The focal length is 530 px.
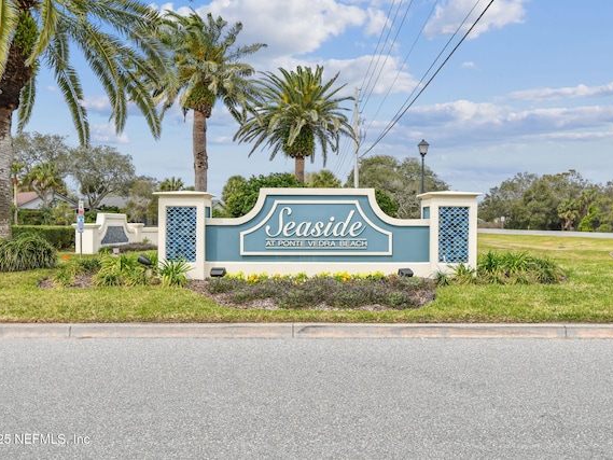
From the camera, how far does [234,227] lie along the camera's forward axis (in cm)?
1166

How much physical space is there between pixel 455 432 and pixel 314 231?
25.8ft

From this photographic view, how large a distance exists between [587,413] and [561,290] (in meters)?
5.87

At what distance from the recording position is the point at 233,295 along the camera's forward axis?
9.19 meters

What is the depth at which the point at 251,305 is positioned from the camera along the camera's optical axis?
29.0 feet

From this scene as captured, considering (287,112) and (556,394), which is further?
(287,112)

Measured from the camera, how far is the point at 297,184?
2342 centimetres

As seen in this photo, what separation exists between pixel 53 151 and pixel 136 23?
63843mm

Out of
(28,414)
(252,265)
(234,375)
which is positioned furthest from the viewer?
(252,265)

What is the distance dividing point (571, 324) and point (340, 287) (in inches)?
151

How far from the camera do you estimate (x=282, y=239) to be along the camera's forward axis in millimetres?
11659

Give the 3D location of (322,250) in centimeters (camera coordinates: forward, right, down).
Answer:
(1164, 35, 45)

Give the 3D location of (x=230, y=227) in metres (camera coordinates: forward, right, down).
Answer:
(11.66, -1.67, -0.05)

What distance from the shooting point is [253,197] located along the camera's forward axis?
19630mm

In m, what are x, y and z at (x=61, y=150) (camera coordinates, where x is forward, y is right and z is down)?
(71.19, -32.37, -10.56)

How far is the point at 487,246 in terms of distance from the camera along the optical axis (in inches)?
1130

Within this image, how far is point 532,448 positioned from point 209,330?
467 centimetres

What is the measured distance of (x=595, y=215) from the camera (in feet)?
201

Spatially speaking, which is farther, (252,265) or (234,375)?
(252,265)

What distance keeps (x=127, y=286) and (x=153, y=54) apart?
687cm

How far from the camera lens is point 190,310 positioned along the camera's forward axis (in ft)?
26.7

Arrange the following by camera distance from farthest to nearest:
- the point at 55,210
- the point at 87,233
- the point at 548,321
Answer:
the point at 55,210
the point at 87,233
the point at 548,321

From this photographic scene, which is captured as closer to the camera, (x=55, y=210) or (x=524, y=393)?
(x=524, y=393)
